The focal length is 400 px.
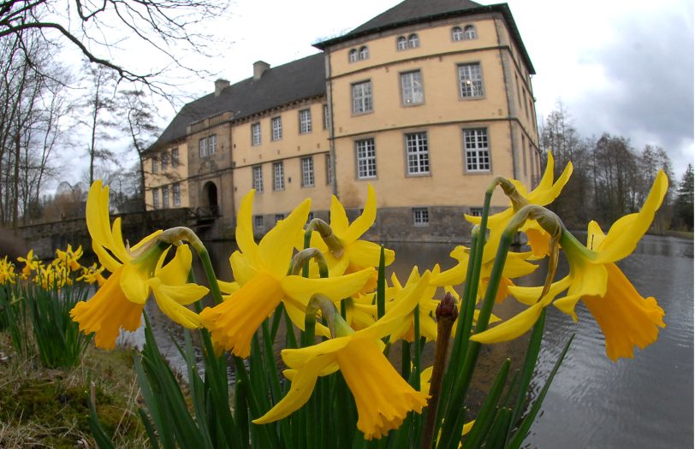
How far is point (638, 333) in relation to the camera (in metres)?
0.55

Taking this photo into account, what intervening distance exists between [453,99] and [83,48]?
14347mm

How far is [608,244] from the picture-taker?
568mm

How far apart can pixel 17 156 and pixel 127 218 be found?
6956 mm

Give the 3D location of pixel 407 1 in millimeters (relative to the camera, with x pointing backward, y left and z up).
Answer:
(-19750, -2968, 10989)

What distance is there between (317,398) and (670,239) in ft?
88.8

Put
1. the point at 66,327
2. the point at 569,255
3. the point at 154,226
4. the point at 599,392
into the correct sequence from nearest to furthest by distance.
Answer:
the point at 569,255 → the point at 66,327 → the point at 599,392 → the point at 154,226

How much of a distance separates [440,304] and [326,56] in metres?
21.7

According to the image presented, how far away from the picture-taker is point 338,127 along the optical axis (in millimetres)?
20156

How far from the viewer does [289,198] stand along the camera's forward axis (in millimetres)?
23281

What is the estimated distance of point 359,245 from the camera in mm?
812

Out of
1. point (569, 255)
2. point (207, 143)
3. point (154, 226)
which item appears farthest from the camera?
point (207, 143)

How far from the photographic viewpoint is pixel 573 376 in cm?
360

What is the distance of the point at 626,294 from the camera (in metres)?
0.56

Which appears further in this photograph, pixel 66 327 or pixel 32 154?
pixel 32 154

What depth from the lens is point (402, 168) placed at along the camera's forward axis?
1866 centimetres

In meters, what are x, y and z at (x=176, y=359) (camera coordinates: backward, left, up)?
(-4.04, 1.72, -1.36)

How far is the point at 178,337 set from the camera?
490 centimetres

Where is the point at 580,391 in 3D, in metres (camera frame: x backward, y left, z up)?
(-3.33, -1.93, -1.38)

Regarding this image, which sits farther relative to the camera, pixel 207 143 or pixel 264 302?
pixel 207 143

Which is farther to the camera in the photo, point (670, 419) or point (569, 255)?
point (670, 419)

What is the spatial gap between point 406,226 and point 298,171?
7.78 metres

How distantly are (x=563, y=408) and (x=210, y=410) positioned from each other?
10.3ft
